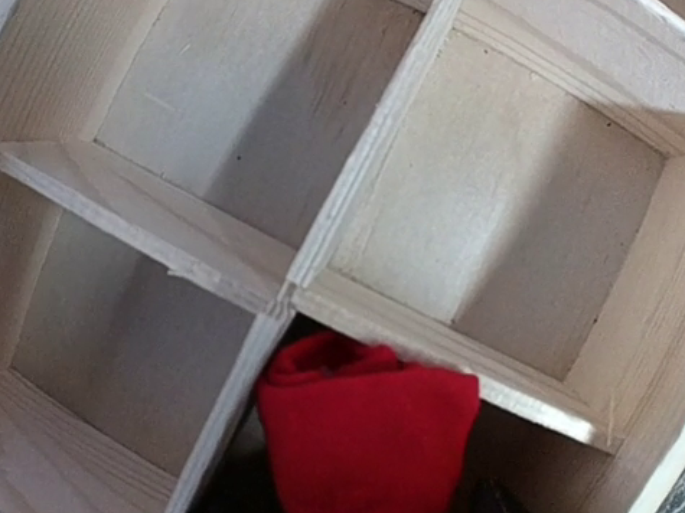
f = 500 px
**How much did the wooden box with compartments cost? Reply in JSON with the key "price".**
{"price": "can't tell from the photo"}

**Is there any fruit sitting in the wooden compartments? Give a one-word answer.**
No

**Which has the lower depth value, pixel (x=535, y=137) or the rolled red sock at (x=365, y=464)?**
the rolled red sock at (x=365, y=464)

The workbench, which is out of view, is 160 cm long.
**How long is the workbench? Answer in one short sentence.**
The workbench is 160 cm long.

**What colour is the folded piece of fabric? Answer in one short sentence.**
The folded fabric is red.

